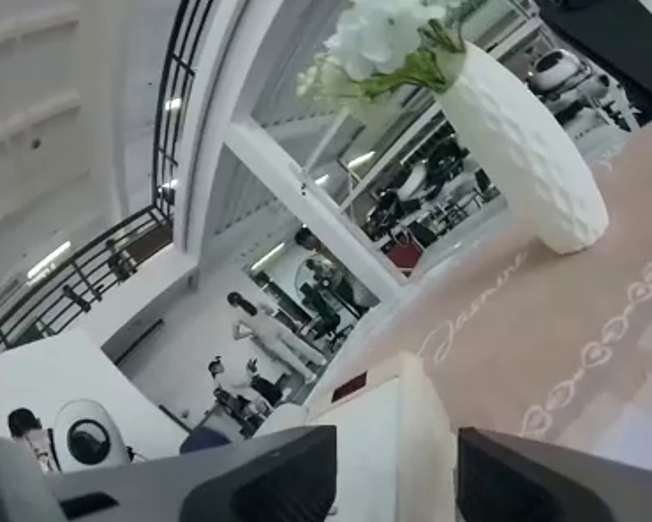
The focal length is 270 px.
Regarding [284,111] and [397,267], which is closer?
[397,267]

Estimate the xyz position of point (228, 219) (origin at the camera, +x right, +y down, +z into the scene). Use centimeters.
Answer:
(-157.2, -67.2, 437.3)

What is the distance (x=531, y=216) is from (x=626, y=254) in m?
0.083

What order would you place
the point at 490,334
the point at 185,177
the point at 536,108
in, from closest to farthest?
the point at 536,108, the point at 490,334, the point at 185,177

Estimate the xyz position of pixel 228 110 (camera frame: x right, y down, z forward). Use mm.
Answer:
(-834, -1228, 2117)

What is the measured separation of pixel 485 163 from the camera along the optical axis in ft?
0.616

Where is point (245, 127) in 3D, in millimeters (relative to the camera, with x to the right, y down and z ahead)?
(-706, -1123, 2236)

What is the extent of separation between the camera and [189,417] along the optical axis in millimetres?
3648

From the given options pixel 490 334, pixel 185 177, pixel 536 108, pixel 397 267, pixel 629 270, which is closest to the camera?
pixel 629 270

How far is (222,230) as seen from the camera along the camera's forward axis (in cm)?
453.0

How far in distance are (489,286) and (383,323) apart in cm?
23.6

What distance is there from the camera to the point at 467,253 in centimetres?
38.1

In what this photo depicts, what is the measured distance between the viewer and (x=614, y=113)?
1.076 meters

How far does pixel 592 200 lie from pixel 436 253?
6.881ft

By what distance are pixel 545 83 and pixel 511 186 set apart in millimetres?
1496

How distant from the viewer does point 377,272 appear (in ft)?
7.080

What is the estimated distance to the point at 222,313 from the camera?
15.557ft

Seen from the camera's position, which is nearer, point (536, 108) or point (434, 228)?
point (536, 108)

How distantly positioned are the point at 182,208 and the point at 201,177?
26.53 inches

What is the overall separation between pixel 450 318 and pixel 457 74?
0.777ft

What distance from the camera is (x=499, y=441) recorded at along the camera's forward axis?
6.2 centimetres

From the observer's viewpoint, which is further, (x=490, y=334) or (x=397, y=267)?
(x=397, y=267)

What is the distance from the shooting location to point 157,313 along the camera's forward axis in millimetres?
4195
